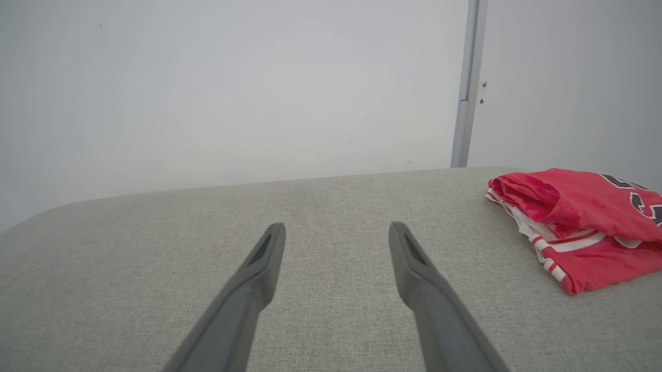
For this image, determine the depth of the garment at (573, 206).
A) 6.6 cm B) 22.5 cm C) 12.2 cm
B

For this image, determine the depth of the spot at (205, 264).
A) 8.2 cm B) 4.3 cm C) 15.4 cm D) 29.1 cm
D

For this image, determine the depth of the spot at (290, 351).
A) 36.6 cm B) 20.2 cm C) 66.2 cm D) 120.0 cm
B

For this image, determine the depth of the spot at (73, 140).
A) 101.6 cm B) 67.5 cm C) 153.0 cm D) 230.5 cm
B

For this image, determine the depth of the spot at (148, 194).
A) 10.7 cm B) 51.3 cm C) 23.4 cm D) 112.4 cm
B

